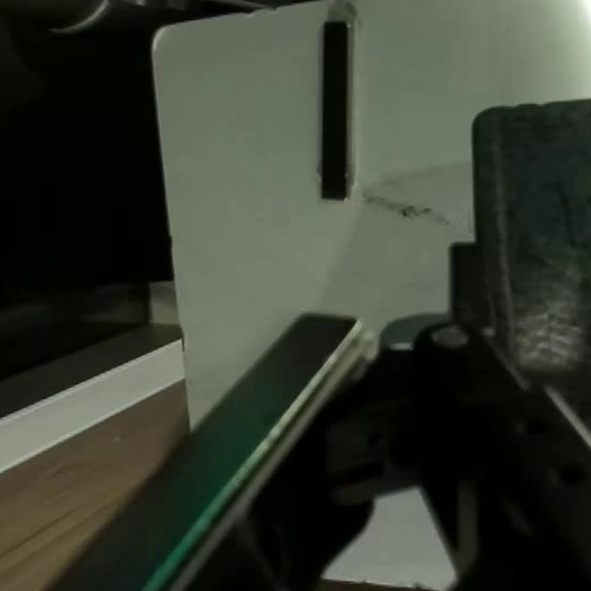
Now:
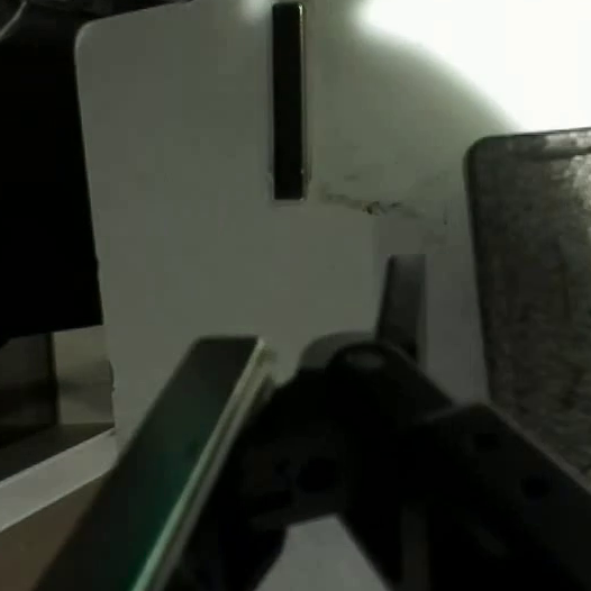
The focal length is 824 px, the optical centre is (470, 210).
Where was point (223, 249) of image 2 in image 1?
[278, 240]
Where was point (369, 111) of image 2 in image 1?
[407, 126]
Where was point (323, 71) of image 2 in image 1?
[367, 86]
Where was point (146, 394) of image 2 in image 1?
[213, 359]
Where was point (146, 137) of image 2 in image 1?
[214, 135]
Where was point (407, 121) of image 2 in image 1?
[440, 138]
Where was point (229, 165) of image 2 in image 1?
[284, 166]
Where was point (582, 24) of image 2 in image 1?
out of view
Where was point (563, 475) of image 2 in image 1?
on the gripper
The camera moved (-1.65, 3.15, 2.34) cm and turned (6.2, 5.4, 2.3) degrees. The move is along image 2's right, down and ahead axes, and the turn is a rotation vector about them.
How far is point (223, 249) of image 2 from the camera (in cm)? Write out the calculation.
Match in image 1: (278, 240)
Lens distortion: small
Without the rotation = (278, 240) rotated by (-6.2, -5.4, -2.3) degrees = (195, 342)
Shift in y = 342 - 249 = 93 px
Pixels from centre = 342 - 210 = 132 px
Depth = (focal length * move down - pixels from centre * move ahead) / shift = (824 * 3.15 - 132 * 2.34) / 93 = (2595.6 - 308.88) / 93 = 2286.72 / 93 = 24.6 cm
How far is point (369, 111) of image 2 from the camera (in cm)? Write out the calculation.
Match in image 1: (407, 126)
Lens distortion: small
Without the rotation = (407, 126) rotated by (-6.2, -5.4, -2.3) degrees = (327, 219)
Shift in y = 219 - 111 = 108 px
Pixels from centre = 219 - 210 = 9 px
Depth = (focal length * move down - pixels from centre * move ahead) / shift = (824 * 3.15 - 9 * 2.34) / 108 = (2595.6 - 21.06) / 108 = 2574.54 / 108 = 23.8 cm
